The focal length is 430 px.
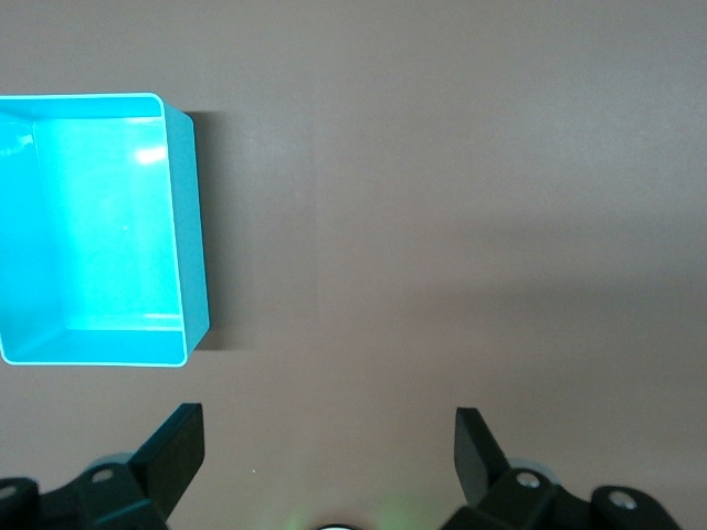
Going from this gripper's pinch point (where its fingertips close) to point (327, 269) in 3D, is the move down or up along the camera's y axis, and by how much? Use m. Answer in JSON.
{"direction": "up", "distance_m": 0.062}

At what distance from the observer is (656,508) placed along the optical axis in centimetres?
9.5

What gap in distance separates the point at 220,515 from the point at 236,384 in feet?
0.78

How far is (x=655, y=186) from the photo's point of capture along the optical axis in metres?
0.56

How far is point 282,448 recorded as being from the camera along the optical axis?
2.174ft

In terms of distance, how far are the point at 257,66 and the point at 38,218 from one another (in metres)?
0.37

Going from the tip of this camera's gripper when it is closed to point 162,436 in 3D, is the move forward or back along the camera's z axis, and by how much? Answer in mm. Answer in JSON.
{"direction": "back", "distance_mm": 41}

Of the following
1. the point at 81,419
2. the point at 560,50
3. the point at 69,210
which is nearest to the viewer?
the point at 560,50

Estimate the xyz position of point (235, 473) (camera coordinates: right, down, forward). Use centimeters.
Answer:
(-19.2, 32.3, 67.5)

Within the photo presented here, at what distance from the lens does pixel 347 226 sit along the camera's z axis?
585mm

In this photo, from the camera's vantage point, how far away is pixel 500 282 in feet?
1.95

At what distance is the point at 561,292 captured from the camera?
1.943 feet

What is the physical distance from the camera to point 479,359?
2.027 feet

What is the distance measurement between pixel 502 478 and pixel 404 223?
1.601 feet

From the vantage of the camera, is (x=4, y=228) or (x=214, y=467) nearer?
(x=4, y=228)

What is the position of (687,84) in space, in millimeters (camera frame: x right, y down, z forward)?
(413, -232, 531)

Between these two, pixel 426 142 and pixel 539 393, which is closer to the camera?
pixel 426 142

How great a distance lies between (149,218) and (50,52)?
0.791 feet

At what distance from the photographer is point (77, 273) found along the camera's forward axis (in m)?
0.62

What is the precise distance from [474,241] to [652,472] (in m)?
0.46

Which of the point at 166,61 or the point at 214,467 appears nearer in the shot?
the point at 166,61

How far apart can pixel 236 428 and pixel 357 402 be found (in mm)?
193

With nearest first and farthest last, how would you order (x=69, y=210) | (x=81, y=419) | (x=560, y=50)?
(x=560, y=50)
(x=69, y=210)
(x=81, y=419)

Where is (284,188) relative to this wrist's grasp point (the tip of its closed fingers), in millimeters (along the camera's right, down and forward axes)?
(-87, -172, 413)

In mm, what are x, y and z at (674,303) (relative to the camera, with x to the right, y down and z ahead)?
(441, 46, 590)

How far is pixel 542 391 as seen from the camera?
62.5cm

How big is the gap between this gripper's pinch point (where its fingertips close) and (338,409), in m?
0.50
